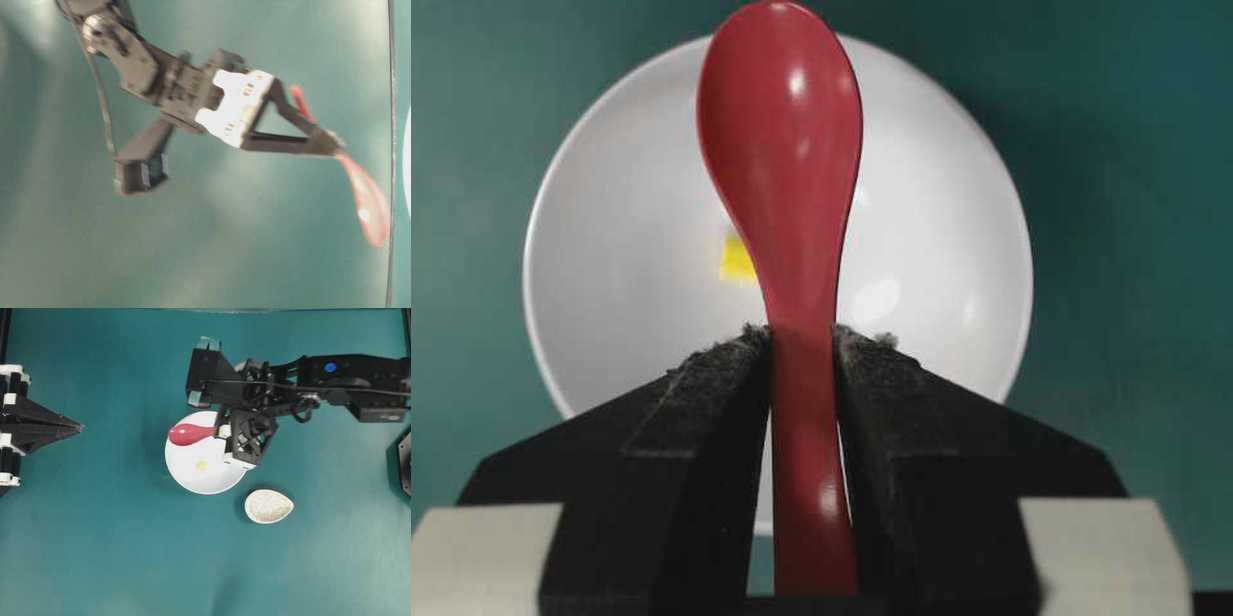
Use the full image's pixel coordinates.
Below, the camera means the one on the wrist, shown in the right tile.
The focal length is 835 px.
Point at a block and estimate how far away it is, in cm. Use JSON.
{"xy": [733, 260], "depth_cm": 30.5}
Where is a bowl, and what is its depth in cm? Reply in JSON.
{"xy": [951, 233], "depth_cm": 27.7}
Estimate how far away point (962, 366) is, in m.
0.26
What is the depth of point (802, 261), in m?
0.17
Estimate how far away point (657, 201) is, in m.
0.30
